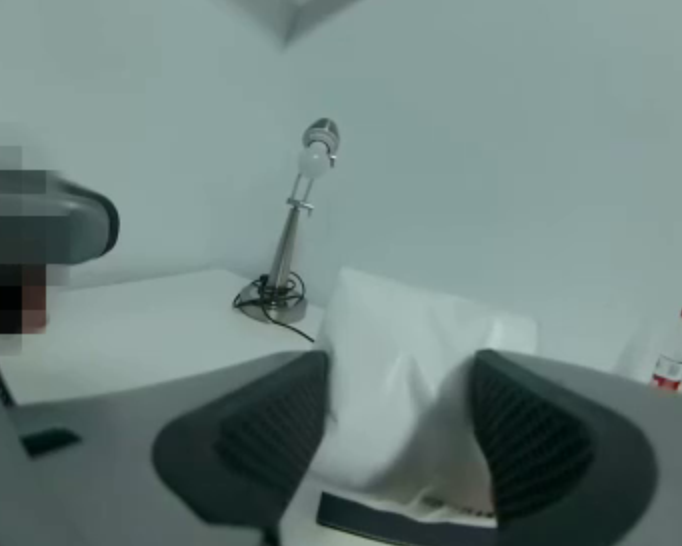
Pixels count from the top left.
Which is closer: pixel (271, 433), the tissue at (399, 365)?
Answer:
pixel (271, 433)
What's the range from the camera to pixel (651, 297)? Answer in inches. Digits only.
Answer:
18.2
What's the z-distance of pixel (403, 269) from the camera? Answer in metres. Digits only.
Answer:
0.685
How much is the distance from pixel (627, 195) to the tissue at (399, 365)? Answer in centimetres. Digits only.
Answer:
68.9
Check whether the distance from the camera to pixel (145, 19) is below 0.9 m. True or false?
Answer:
True
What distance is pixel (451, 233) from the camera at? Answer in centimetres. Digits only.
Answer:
62.8
